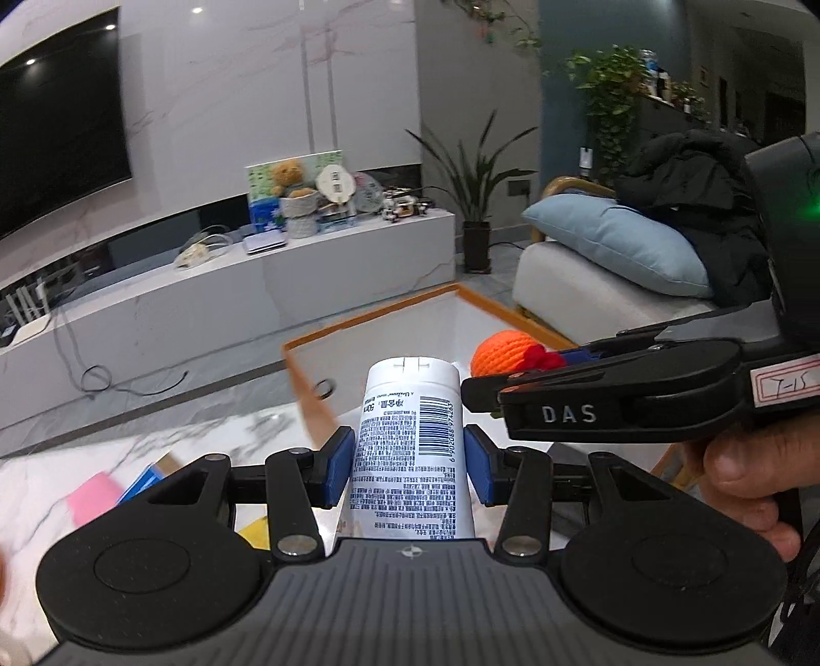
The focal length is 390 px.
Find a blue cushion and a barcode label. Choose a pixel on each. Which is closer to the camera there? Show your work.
Blue cushion: pixel (633, 246), depth: about 58.5 cm
Barcode label: pixel (436, 438), depth: about 13.4 cm
Compare the depths: 13.4 < 58.5
Closer: barcode label
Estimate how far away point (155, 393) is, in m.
1.089
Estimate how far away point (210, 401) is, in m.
1.058
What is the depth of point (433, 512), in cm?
11.6
